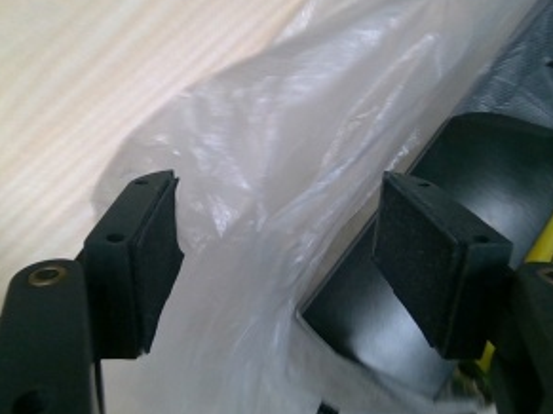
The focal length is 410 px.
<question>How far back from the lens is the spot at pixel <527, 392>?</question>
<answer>The spot at pixel <527, 392> sits about 6.9 centimeters away.</answer>
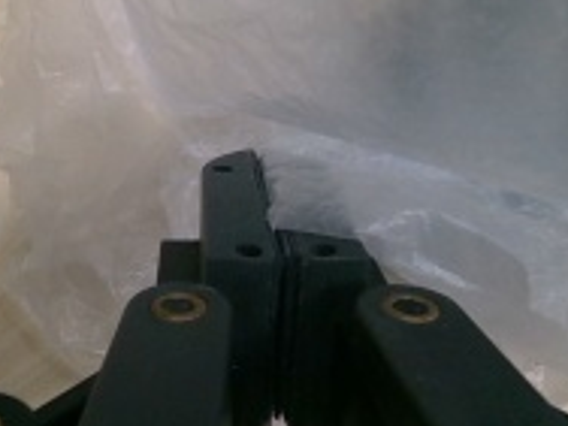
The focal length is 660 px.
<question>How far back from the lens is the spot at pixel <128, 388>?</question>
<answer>The spot at pixel <128, 388> sits about 6.1 centimeters away.</answer>
